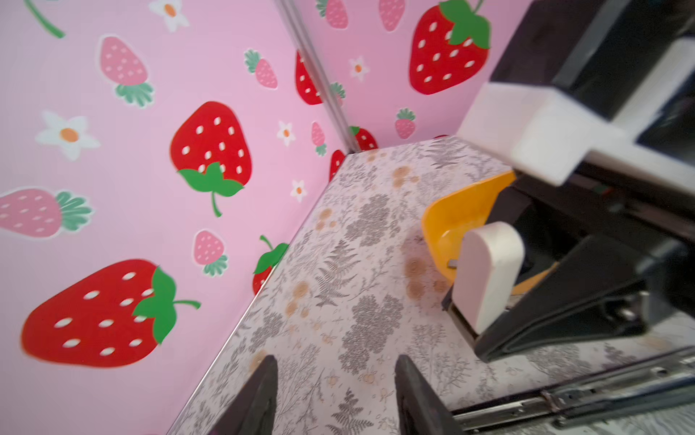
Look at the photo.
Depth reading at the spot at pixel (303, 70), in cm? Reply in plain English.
The depth of the spot at pixel (303, 70) is 70.2 centimetres.
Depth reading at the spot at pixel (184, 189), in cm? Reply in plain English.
The depth of the spot at pixel (184, 189) is 48.1 centimetres.
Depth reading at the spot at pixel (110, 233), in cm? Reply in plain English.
The depth of the spot at pixel (110, 233) is 40.2 centimetres.
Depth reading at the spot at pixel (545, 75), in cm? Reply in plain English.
The depth of the spot at pixel (545, 75) is 7.0 centimetres.
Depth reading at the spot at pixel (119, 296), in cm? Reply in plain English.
The depth of the spot at pixel (119, 296) is 41.2 centimetres.
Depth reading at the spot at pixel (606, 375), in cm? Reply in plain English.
The depth of the spot at pixel (606, 375) is 22.6 centimetres.
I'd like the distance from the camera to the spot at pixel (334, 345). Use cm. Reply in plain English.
Relative to the camera, the spot at pixel (334, 345) sits at a depth of 40.1 centimetres.
